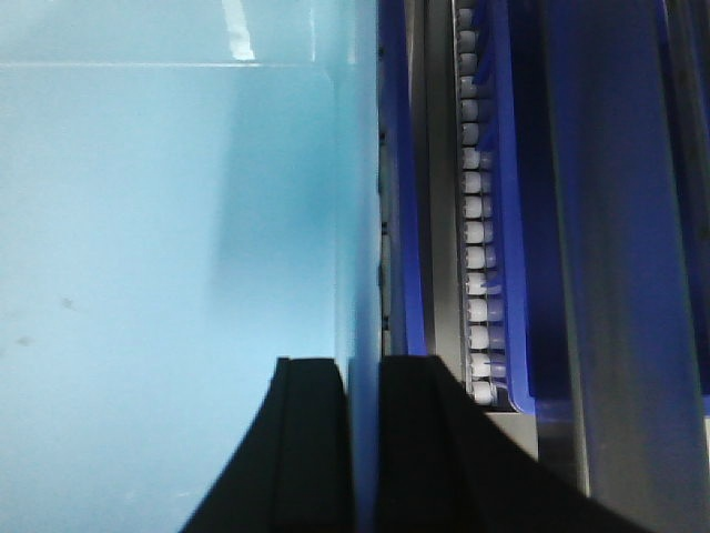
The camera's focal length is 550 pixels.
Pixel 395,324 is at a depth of 0.28 m.
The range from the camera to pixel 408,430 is 0.09 m.
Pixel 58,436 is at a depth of 0.22 m.
